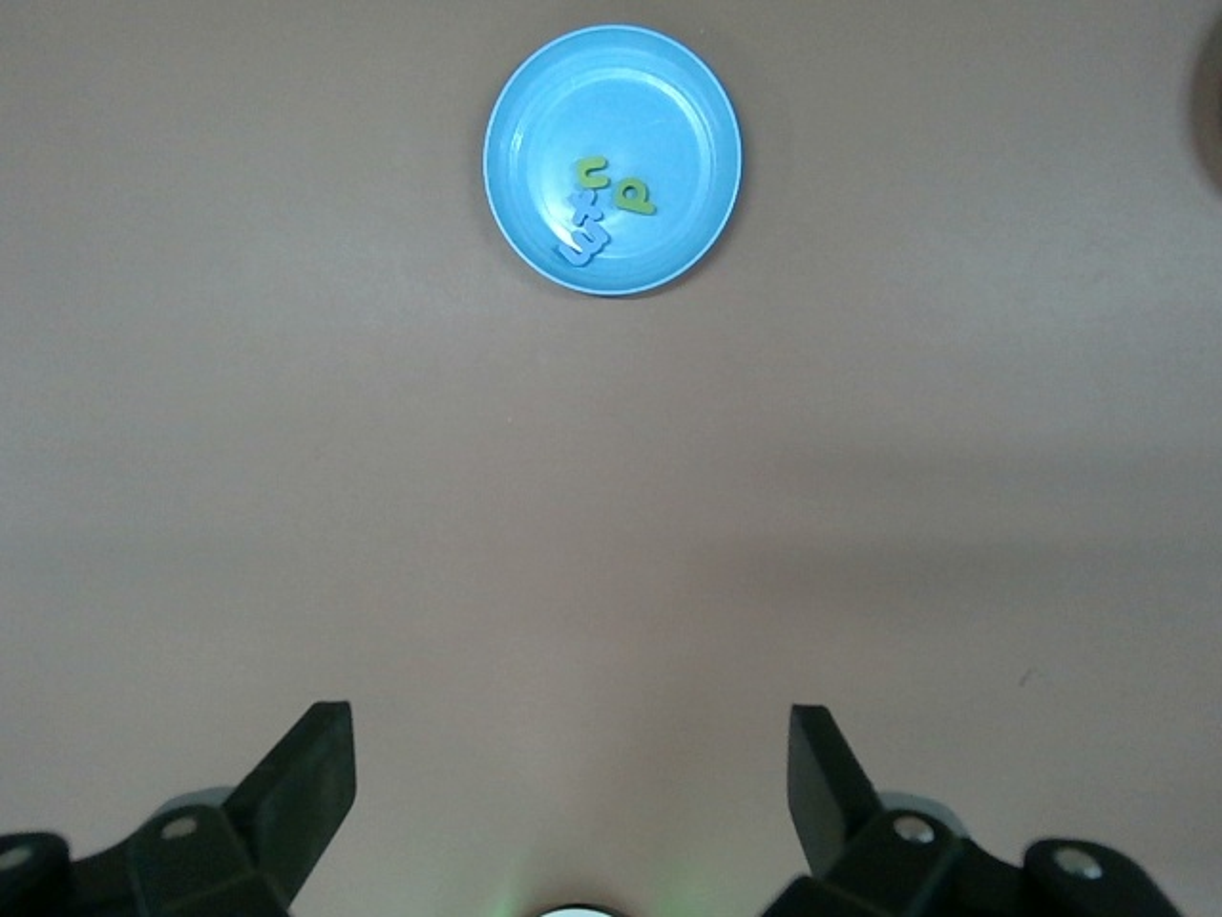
The blue plate is approximately 19.8 centimeters in width.
Relative to the camera, the blue plate sits at a depth of 58.3 centimeters.
